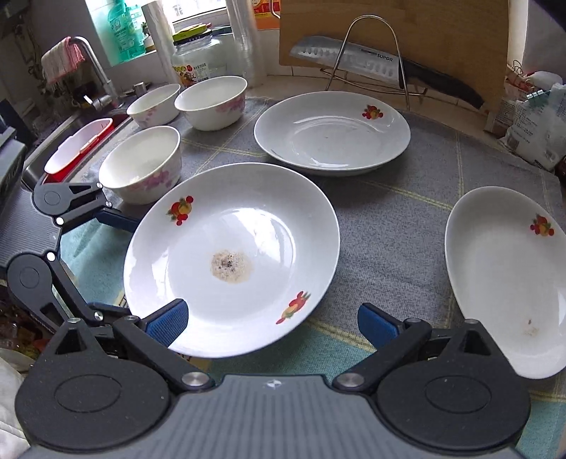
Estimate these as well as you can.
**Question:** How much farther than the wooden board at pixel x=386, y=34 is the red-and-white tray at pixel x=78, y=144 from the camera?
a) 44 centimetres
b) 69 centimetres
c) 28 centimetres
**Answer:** c)

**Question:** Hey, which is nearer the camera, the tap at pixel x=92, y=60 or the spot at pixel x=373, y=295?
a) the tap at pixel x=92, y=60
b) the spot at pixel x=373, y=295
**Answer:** b)

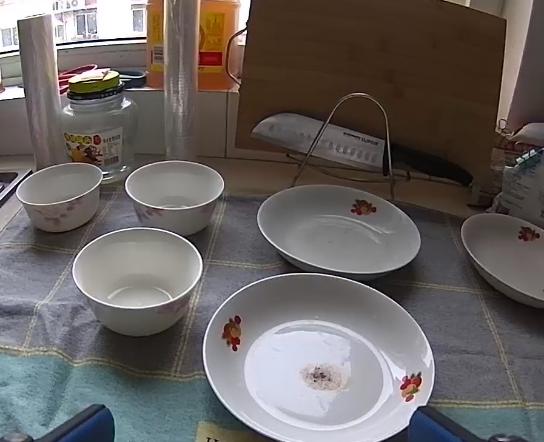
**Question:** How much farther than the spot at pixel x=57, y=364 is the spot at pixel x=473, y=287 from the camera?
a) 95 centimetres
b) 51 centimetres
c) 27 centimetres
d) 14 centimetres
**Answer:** d)

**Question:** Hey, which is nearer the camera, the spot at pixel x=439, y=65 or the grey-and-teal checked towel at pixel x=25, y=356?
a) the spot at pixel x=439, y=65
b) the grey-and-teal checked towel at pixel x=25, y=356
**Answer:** b)

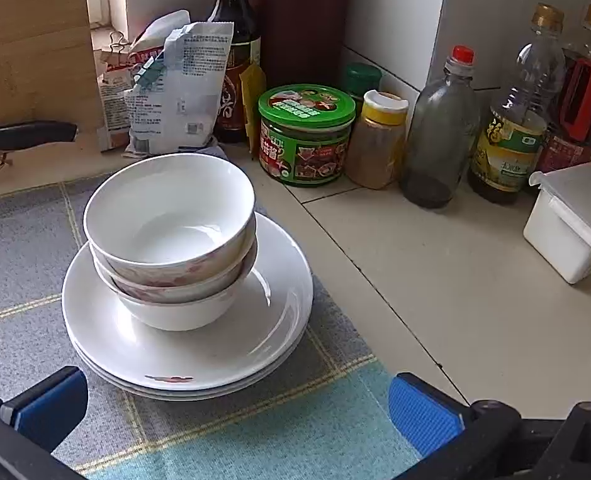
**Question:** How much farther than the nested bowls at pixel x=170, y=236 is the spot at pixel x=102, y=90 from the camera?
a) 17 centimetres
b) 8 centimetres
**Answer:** a)

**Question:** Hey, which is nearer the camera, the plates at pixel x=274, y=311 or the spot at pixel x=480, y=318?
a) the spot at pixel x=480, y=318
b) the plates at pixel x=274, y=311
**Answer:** b)

